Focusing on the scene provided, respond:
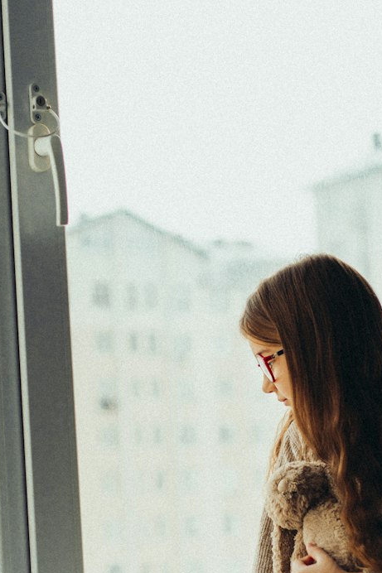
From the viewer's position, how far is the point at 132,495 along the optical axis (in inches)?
54.8

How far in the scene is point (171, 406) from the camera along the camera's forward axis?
1.44 meters

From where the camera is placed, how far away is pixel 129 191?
146cm

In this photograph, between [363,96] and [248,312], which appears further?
[363,96]

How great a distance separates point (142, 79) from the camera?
4.91ft

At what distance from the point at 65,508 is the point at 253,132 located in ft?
1.96

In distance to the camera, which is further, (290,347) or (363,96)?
(363,96)

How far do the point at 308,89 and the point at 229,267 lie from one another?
0.99 ft

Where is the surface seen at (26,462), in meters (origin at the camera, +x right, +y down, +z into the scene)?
(-0.20, 0.21, 1.31)

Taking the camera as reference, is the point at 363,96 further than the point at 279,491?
Yes

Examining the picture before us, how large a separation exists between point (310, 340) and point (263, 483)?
0.25 m

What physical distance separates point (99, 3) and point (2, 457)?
0.62m

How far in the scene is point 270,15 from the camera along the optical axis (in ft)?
5.26

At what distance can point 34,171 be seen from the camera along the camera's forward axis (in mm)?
1382

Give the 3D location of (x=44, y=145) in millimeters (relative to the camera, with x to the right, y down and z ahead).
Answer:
(-181, -174, 1364)

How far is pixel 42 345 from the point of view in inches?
52.8

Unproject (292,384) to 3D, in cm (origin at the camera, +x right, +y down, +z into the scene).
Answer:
(13, 12, 136)

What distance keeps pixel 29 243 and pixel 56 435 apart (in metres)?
0.24

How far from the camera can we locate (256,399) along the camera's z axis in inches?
59.5

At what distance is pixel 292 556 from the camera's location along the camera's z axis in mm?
1345

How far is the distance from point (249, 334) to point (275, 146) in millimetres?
317
